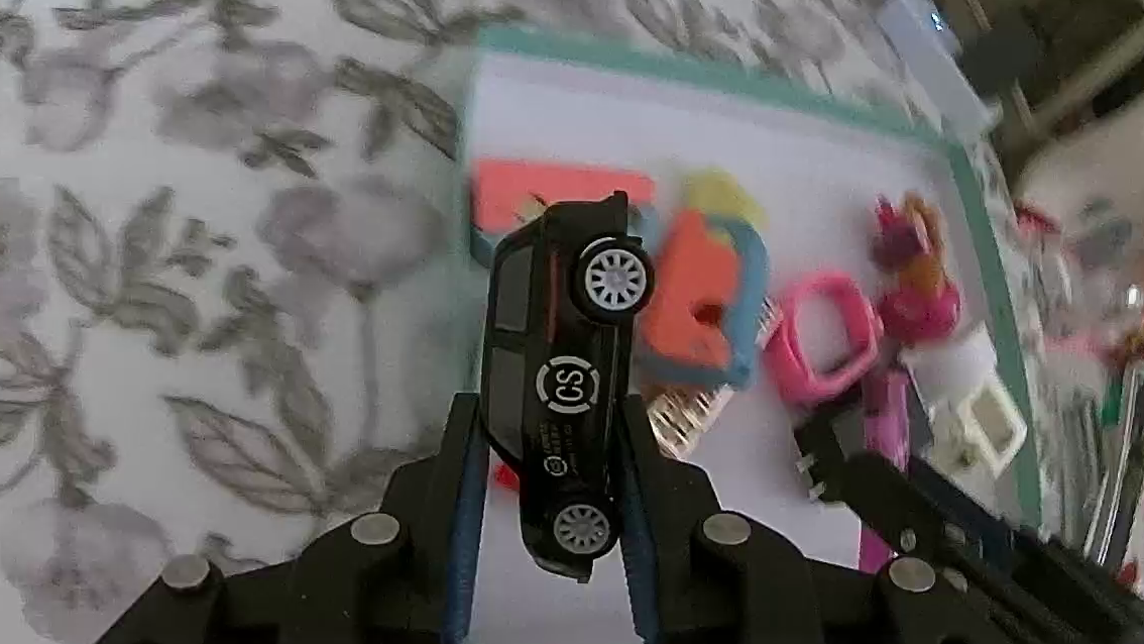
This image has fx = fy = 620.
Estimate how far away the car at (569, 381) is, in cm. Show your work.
Real size ≈ 2.5 cm
Opposite edges: (482, 369), (626, 390)
Size in the image = √((626 - 482)² + (390 - 369)²) = 146 px
Distance = focal length · real size / size in the image = 620 · 2.5 / 146 = 10.6 cm
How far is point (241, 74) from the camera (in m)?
0.231
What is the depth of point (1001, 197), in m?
0.352
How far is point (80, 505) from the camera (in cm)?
15.4
